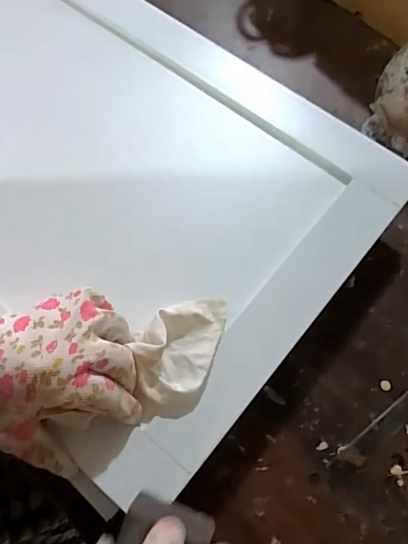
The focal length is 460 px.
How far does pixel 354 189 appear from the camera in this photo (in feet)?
1.296

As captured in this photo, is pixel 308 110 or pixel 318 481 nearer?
pixel 318 481

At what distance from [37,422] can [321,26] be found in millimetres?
512

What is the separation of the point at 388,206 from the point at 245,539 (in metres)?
0.286

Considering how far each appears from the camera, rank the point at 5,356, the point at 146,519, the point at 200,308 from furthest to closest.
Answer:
the point at 200,308 → the point at 5,356 → the point at 146,519

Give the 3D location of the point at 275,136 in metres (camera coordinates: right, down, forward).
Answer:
(0.064, -0.121, 0.424)

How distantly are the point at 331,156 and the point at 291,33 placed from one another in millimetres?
211

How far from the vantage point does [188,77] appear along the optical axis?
442 mm

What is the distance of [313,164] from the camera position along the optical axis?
40.9 centimetres

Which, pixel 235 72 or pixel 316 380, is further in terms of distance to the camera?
pixel 235 72

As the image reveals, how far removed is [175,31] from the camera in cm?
46.5

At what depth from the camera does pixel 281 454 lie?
1.210ft

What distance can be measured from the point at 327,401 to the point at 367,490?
0.237 feet

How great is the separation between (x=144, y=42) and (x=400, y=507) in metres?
0.471

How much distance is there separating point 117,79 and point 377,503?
0.445 m

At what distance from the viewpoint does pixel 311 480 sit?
362 mm

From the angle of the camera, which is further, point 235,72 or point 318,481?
point 235,72

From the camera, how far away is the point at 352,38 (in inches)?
21.40

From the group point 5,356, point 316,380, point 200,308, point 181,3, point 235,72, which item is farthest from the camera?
point 181,3

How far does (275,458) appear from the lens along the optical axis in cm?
36.7

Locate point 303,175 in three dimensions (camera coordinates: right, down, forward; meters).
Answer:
(0.084, -0.081, 0.400)

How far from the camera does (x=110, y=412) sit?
11.72 inches

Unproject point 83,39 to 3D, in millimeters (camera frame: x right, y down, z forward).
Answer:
(-123, -235, 475)
